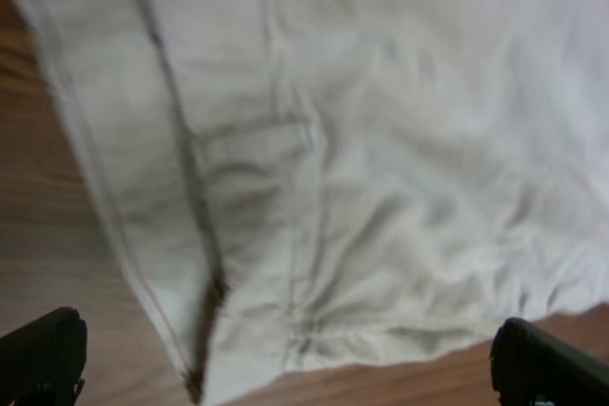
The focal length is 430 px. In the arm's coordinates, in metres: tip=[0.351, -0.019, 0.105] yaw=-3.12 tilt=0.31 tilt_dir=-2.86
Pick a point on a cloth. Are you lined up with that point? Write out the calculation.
Cloth: pixel (421, 106)
Spot straight below the gripper: (214, 163)
Gap right in the image ≈ 0.106 m
Gap up in the image ≈ 0.021 m
Image right, in the arm's axes = (cos(yaw), sin(yaw)) = (cos(-3.12), sin(-3.12)) = (-1.000, -0.022)
Image up, in the arm's axes = (-sin(yaw), cos(yaw)) = (0.022, -1.000)
Move = gap right · image right + gap up · image up = 0.106 · (-1.000, -0.022) + 0.021 · (0.022, -1.000) = (-0.106, -0.023) m
New position = tip + move = (0.351, -0.019) + (-0.106, -0.023) = (0.245, -0.042) m
Distance to move = √((-0.106)² + (-0.023)²) = 0.108 m
Lined up (within 0.02 m)? 0.108 ≥ 0.02, so no
